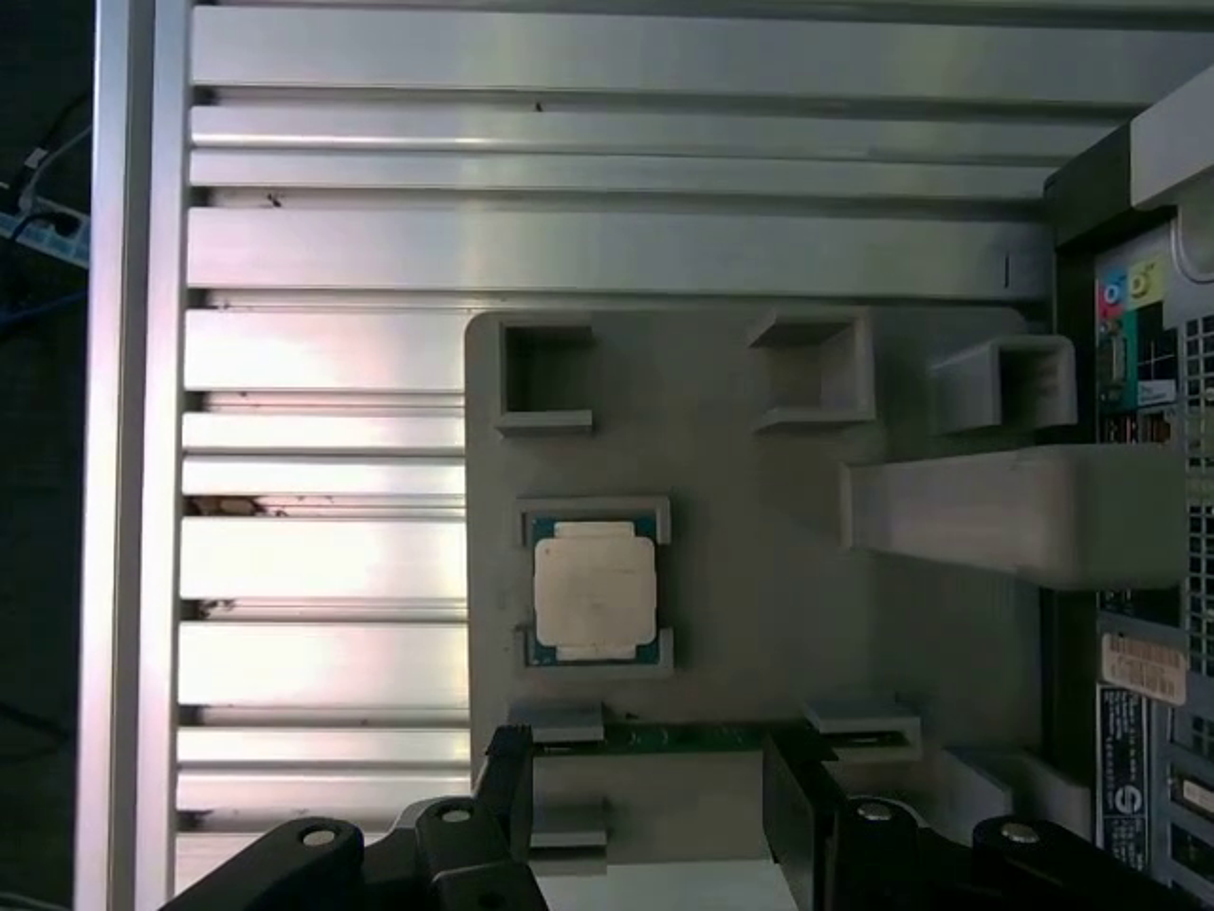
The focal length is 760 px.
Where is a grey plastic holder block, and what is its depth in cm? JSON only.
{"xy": [1059, 517], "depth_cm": 14.7}
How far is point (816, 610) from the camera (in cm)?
28.3
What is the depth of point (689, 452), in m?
0.282
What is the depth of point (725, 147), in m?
0.294
